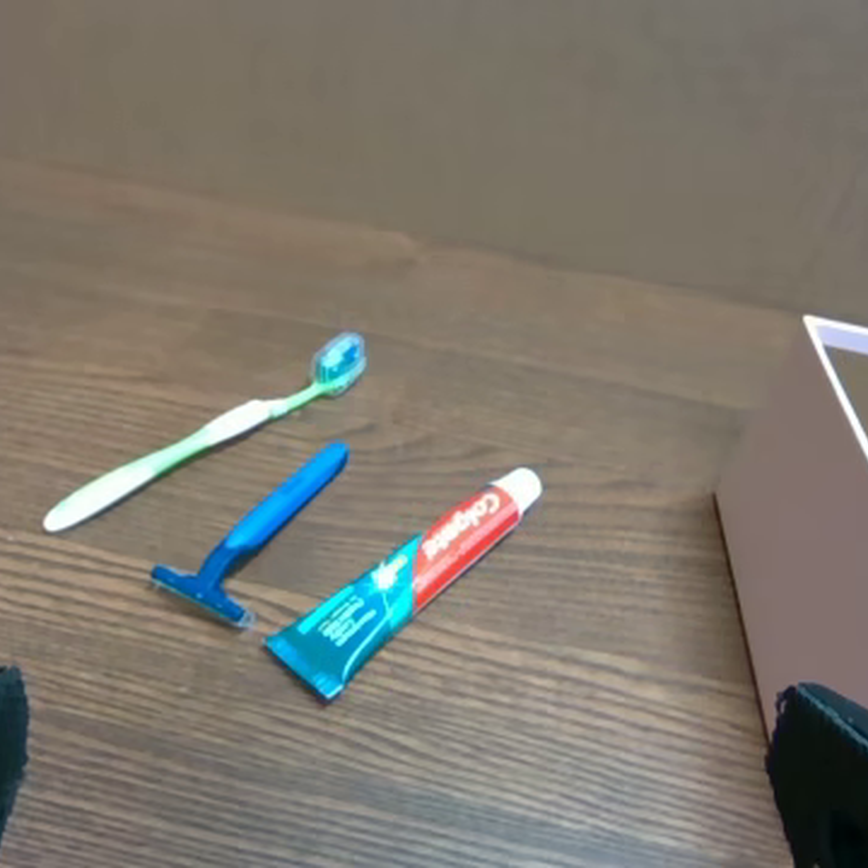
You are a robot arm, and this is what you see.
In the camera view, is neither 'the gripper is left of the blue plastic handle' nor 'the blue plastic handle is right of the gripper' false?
no
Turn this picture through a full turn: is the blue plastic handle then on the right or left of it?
left
